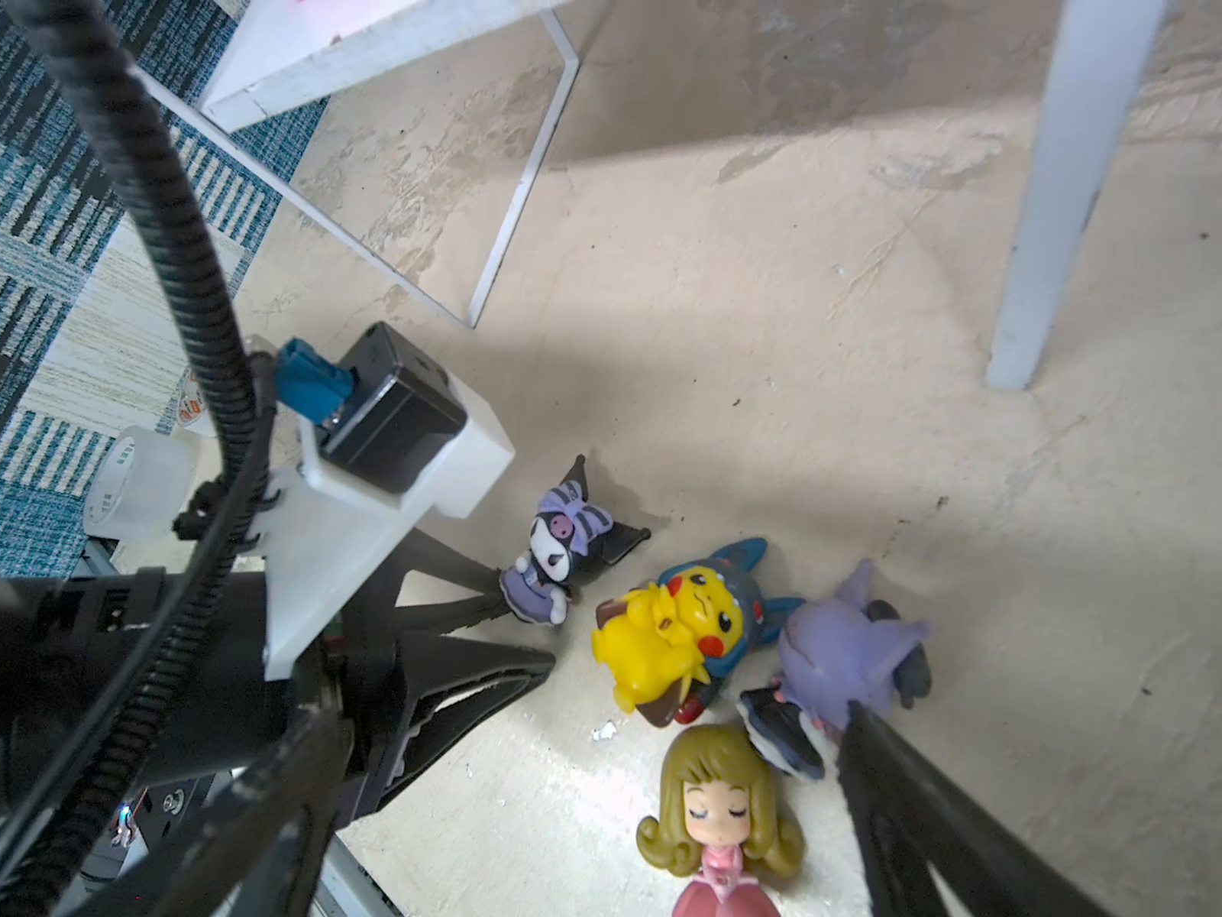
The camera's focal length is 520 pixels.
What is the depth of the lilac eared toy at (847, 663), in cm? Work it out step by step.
Actual span ≈ 5.5 cm
Edges: (751, 739), (902, 620)
Span in the image = sqrt((902 - 751)^2 + (739 - 620)^2) = 192 px
Depth = focal length * actual span / span in the image = 520 * 5.5 / 192 = 14.9 cm
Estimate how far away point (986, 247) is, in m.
0.19
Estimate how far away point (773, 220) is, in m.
0.25
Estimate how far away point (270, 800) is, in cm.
7.5
